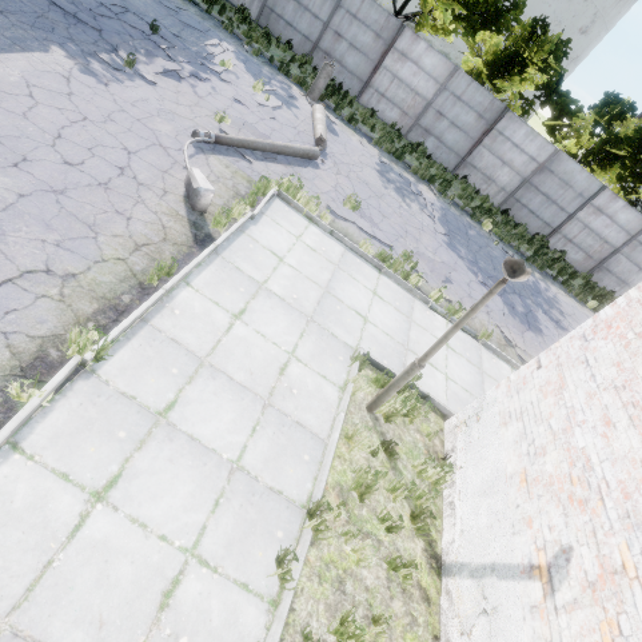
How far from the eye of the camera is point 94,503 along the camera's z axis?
13.6 ft

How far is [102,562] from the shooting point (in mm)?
3941

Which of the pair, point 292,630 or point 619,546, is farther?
point 292,630

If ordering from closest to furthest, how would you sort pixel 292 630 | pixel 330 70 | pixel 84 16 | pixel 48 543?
pixel 48 543 < pixel 292 630 < pixel 84 16 < pixel 330 70

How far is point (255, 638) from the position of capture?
13.9 feet

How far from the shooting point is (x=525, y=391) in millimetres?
6260

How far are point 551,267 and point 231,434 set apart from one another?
17544mm

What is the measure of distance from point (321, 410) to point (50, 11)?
10.8 metres

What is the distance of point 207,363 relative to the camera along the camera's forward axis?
18.9 ft

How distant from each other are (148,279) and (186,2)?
48.6 feet

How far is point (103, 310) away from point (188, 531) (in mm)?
2780

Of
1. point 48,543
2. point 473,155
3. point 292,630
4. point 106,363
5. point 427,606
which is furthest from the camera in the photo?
point 473,155

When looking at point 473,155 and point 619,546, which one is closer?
point 619,546

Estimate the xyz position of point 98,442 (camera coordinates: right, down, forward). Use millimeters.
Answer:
(-2225, 1187, 4479)

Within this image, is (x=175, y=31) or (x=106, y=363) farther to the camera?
(x=175, y=31)

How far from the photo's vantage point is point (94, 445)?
4.45m

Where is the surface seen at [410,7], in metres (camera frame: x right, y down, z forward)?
(14.81, -51.95, 65.36)

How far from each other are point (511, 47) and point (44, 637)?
101ft

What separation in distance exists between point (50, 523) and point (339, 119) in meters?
15.8

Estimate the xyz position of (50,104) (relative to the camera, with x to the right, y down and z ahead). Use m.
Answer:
(-4.74, -3.81, 7.25)

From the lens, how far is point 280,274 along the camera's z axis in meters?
7.81

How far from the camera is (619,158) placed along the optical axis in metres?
19.6

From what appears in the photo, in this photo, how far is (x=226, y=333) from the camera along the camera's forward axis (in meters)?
6.25
